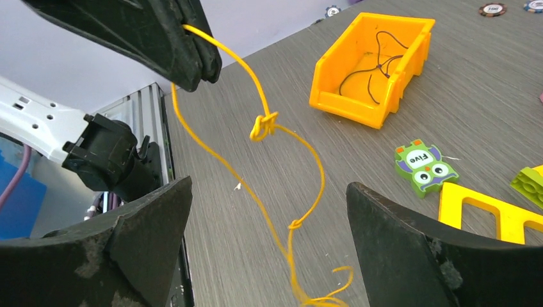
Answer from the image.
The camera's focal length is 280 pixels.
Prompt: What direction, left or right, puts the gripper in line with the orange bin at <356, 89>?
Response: Right, no doubt.

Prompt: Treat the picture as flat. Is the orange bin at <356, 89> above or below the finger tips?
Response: The orange bin at <356, 89> appears above the finger tips in the picture.

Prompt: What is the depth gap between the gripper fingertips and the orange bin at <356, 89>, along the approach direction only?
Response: The orange bin at <356, 89> is 301 mm ahead.

